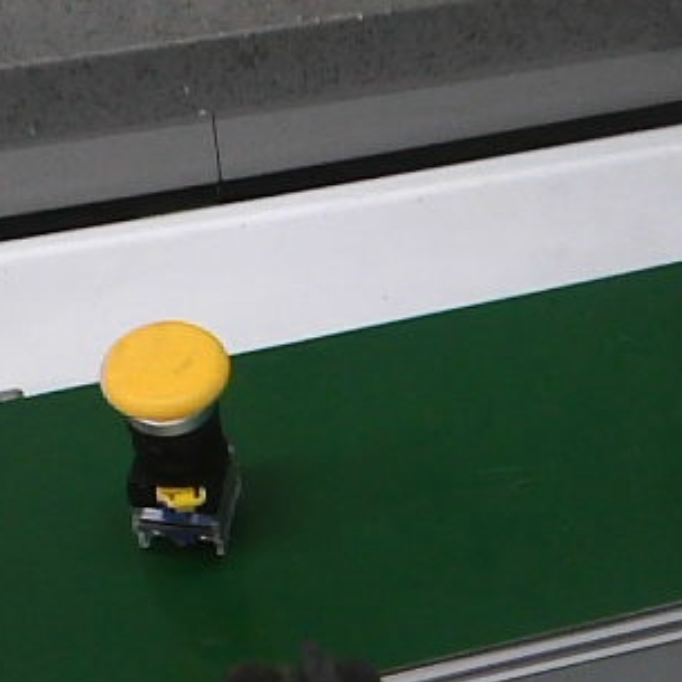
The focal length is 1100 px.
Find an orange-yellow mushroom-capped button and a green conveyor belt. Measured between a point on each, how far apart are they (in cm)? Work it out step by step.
Orange-yellow mushroom-capped button: at (168, 367), depth ~ 30.6 cm
Green conveyor belt: at (510, 468), depth ~ 38.5 cm
Offset across the image ~ 11.4 cm
Depth offset = 38.5 - 30.6 = 7.9 cm
Straight-line distance = sqrt(offset across the image**2 + depth offset**2) = sqrt(11.4**2 + 7.9**2) = 13.9 cm
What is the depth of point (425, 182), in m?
0.599
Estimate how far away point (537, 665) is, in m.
0.351
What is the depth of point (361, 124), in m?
0.578
